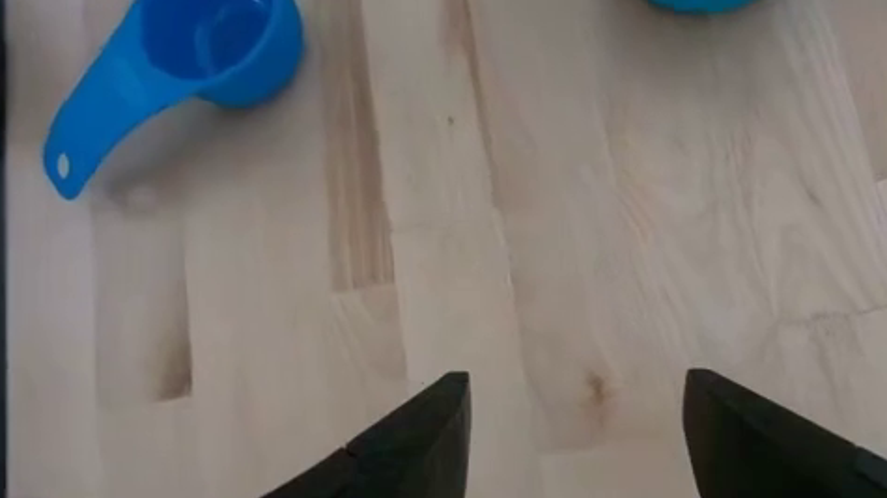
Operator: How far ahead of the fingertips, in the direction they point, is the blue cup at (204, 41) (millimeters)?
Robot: Approx. 193 mm.
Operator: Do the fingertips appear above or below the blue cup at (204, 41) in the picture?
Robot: The fingertips appear below the blue cup at (204, 41) in the picture.
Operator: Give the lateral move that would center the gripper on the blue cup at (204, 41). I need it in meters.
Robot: 0.150 m to the left or so.
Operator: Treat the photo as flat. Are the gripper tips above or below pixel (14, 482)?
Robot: The gripper tips appear above pixel (14, 482) in the photo.
